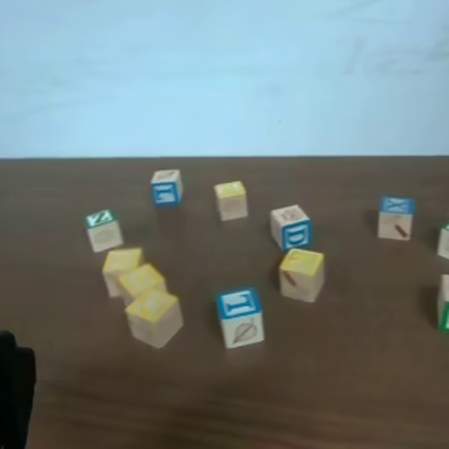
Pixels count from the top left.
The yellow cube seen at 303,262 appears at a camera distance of 39 cm.
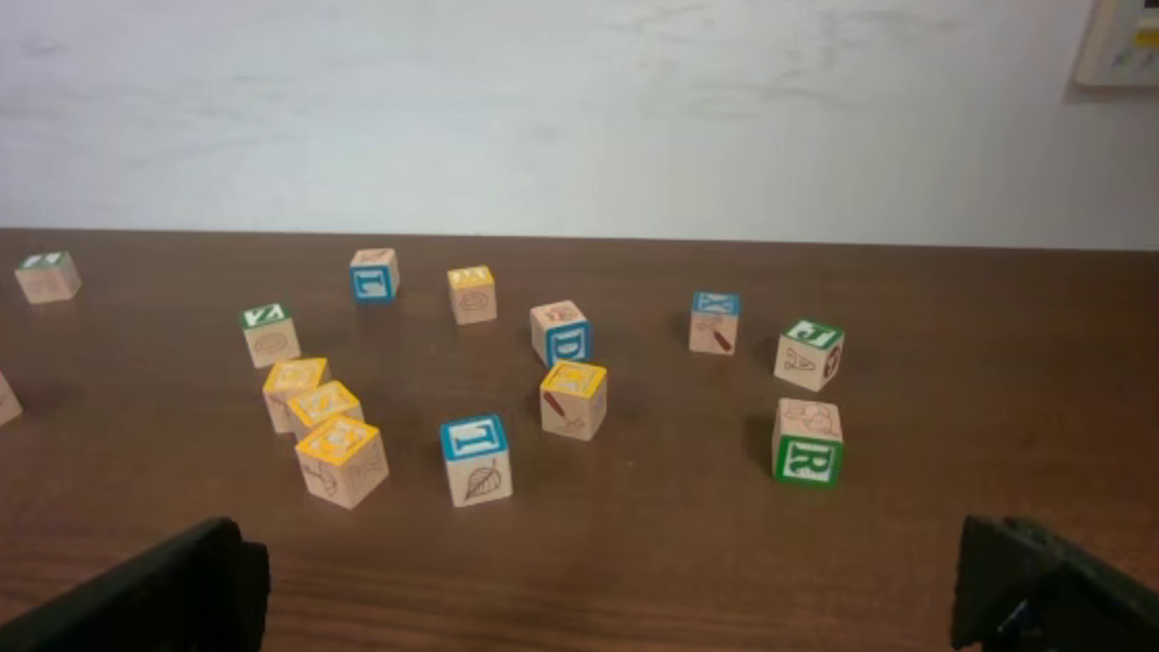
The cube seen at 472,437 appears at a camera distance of 33 cm.
